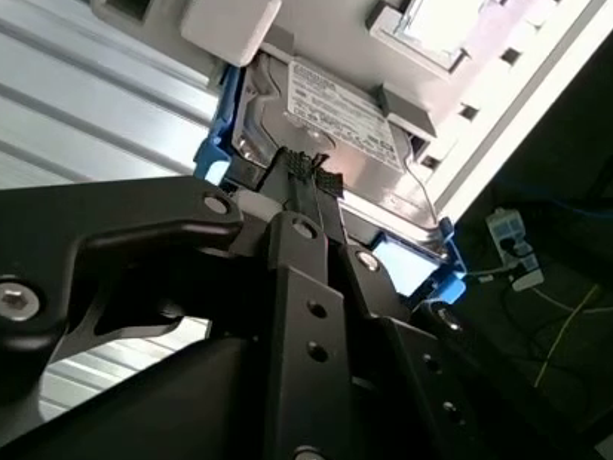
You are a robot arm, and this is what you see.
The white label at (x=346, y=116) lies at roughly 29.2 centimeters from the camera.
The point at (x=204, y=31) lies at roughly 19.5 centimeters from the camera.
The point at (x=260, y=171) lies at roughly 21.5 centimeters from the camera.
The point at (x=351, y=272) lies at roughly 12.3 centimeters from the camera.
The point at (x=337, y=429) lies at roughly 7.3 centimeters from the camera.
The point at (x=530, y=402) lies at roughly 10.8 centimeters from the camera.
